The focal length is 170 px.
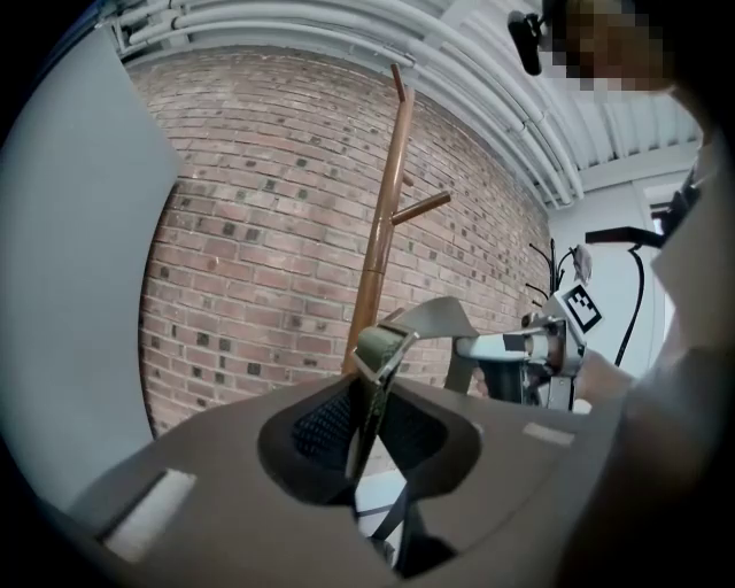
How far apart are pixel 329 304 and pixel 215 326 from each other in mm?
365

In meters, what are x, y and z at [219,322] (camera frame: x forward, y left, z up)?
(0.427, 0.440, -0.088)

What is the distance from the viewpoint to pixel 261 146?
1.445ft

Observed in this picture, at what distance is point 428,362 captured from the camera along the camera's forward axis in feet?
2.25

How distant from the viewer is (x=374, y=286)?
0.744 ft

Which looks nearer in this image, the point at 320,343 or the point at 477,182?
the point at 320,343

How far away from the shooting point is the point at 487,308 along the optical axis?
2.682ft

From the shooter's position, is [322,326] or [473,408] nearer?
[473,408]

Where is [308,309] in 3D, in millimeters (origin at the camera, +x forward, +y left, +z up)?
(520, 179, -51)

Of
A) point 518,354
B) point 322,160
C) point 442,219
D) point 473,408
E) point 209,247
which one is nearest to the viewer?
point 473,408

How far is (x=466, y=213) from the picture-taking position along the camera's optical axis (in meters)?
0.76

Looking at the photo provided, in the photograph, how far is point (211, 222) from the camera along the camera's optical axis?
16.04 inches

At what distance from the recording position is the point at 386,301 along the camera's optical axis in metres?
0.61

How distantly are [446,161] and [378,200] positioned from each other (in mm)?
825

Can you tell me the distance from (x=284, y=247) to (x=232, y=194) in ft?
0.83

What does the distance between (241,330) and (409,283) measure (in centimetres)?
59.0

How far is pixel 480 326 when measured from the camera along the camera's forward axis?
80.1 cm
